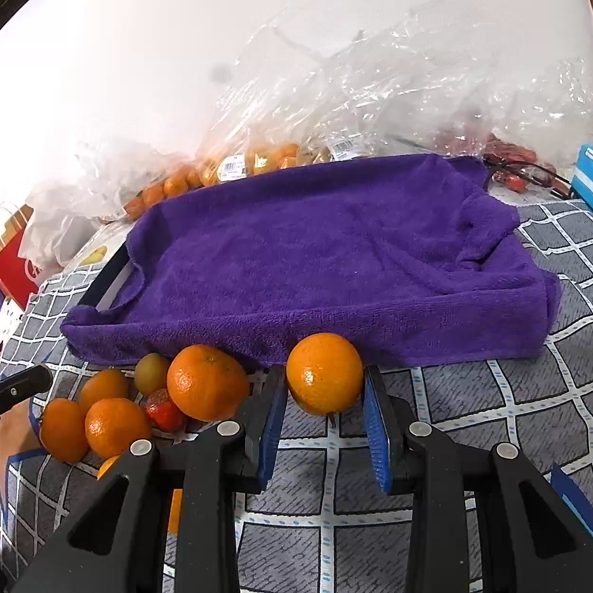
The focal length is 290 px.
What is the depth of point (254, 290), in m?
0.20
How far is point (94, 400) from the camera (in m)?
0.13
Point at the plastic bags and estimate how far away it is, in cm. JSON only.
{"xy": [366, 95], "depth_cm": 27.0}
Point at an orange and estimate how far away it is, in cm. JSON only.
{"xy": [325, 373], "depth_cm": 10.4}
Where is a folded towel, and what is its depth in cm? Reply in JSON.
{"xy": [333, 256], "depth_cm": 20.8}
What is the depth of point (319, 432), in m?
0.13
